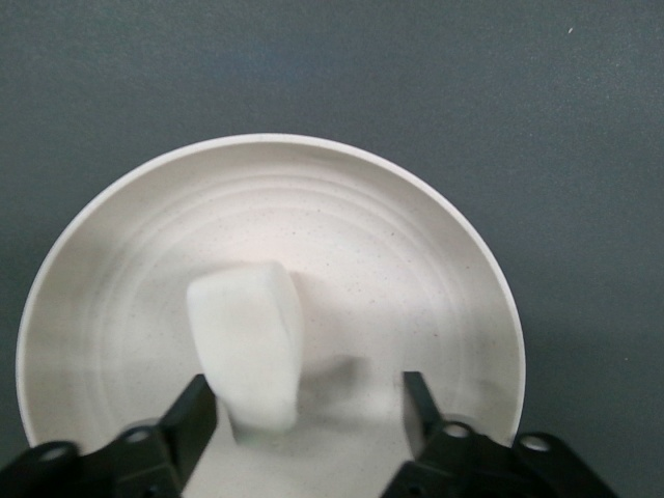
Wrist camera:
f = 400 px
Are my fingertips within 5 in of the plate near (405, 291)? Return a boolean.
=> True
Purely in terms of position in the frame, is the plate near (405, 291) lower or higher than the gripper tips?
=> Higher
